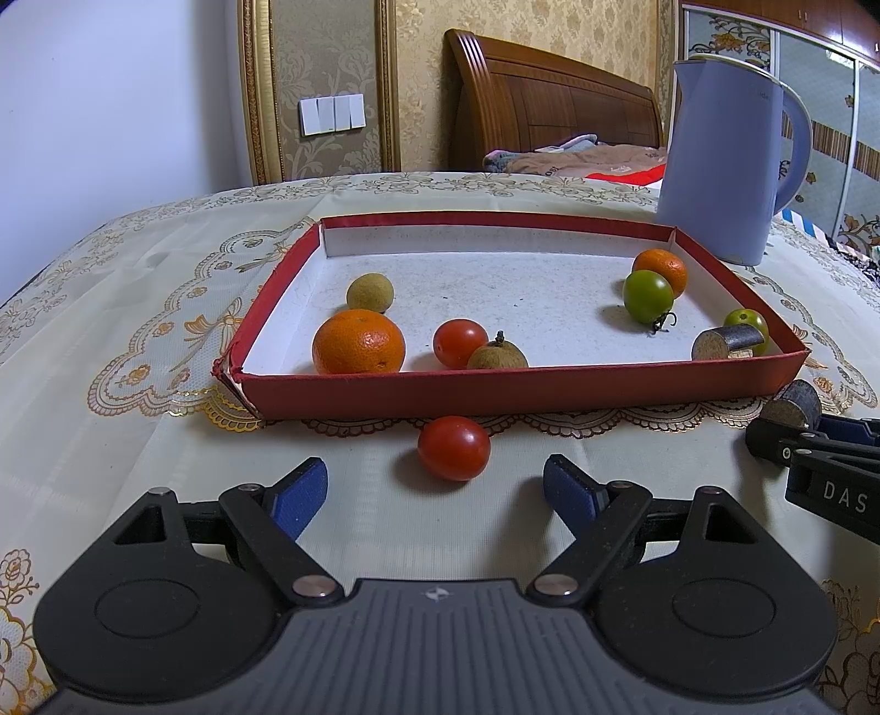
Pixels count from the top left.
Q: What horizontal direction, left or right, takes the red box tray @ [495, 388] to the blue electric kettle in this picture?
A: right
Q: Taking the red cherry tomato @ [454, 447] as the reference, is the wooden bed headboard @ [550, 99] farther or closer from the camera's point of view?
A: farther
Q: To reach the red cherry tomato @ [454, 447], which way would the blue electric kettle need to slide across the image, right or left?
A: left
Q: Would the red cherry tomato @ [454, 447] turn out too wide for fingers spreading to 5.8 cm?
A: no
